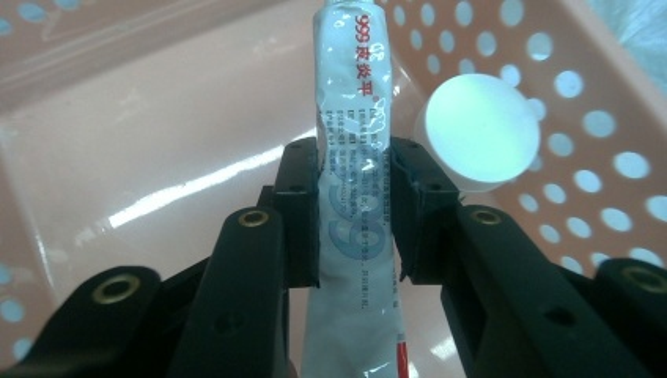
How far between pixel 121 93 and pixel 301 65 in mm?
90

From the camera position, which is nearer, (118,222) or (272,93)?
(118,222)

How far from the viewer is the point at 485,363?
0.207 ft

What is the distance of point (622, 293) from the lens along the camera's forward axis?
6.1 cm

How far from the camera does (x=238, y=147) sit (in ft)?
0.539

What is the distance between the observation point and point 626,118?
96mm

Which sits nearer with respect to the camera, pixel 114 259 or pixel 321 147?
pixel 321 147

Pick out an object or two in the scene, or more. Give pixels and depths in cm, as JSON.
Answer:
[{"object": "pink basket", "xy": [142, 142], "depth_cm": 16.2}, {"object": "white round cap", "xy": [482, 131], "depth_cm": 11.4}]

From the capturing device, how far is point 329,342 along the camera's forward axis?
0.090 m

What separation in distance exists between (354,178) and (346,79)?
1.08 inches

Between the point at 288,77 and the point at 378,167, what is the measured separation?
101 millimetres

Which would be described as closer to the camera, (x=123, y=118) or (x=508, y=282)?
(x=508, y=282)

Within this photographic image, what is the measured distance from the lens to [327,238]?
0.095m

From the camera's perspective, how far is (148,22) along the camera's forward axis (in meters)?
0.175

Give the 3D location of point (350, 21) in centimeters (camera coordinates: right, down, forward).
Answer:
(0.4, -4.7, 9.5)

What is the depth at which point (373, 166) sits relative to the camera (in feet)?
0.313

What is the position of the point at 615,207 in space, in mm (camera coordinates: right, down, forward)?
(92, 6, 110)

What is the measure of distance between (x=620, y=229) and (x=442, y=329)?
78 mm
